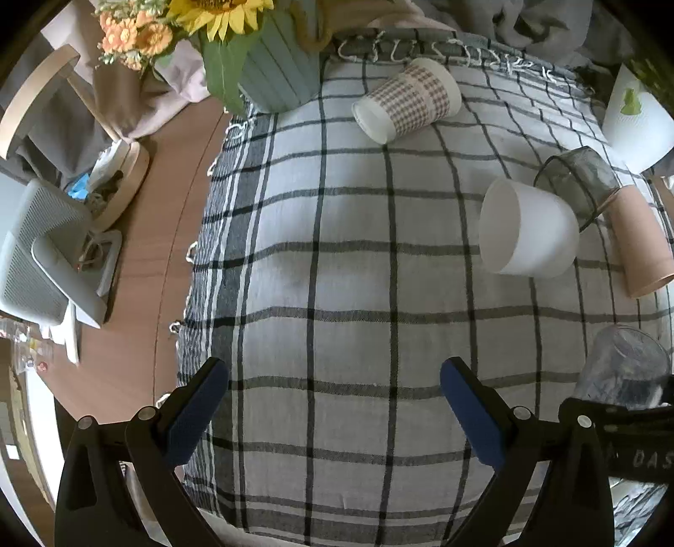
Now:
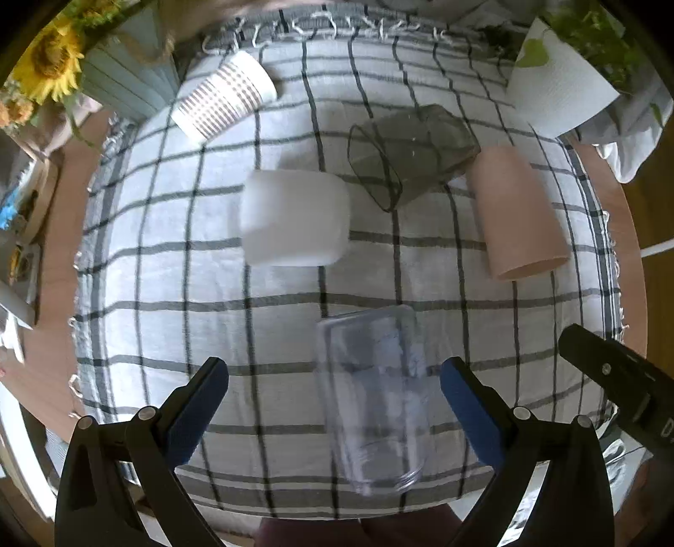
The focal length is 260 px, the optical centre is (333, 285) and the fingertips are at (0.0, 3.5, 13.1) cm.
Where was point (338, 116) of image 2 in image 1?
[508, 143]
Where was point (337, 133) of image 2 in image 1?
[514, 159]
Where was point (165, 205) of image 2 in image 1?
[351, 199]
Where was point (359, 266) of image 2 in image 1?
[556, 282]
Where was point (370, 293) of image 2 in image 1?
[565, 307]
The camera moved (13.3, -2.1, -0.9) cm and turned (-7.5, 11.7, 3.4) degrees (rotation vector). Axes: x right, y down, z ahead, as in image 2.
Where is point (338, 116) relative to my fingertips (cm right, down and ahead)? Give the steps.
In image 1: (508, 143)
Lens distortion: too large to triangulate
Depth ~ 22.1 cm
Right of the camera ~ 0.5 cm
Down from the camera ~ -17.0 cm
From the fingertips = (right, down, depth) - fingertips = (0.5, -17.0, 22.1) - (0.0, 3.5, 13.1) = (0.5, -20.5, 9.0) cm
Would closing now pinch that exact spot? no
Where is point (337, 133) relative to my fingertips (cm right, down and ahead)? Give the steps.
In image 1: (514, 159)
Lens distortion: too large to triangulate
Depth ~ 21.9 cm
Right of the camera ~ 0.4 cm
Down from the camera ~ -14.7 cm
From the fingertips = (right, down, depth) - fingertips = (0.4, -14.7, 21.9) - (0.0, 3.5, 13.1) = (0.4, -18.2, 8.8) cm
Would closing now pinch that exact spot? no
